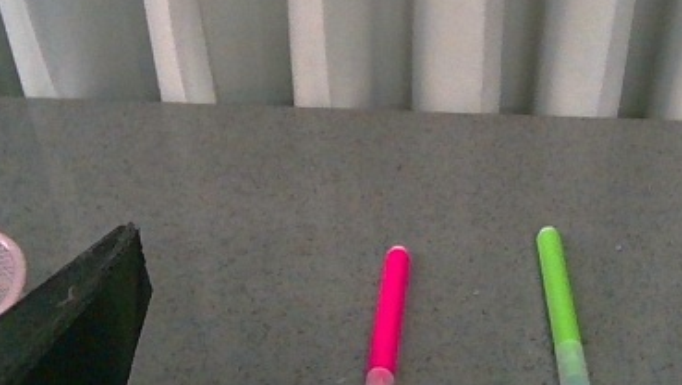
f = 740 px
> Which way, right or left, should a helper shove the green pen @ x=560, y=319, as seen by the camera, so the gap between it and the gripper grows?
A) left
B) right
B
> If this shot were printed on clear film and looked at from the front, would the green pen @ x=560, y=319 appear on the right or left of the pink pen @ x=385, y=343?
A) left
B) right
B
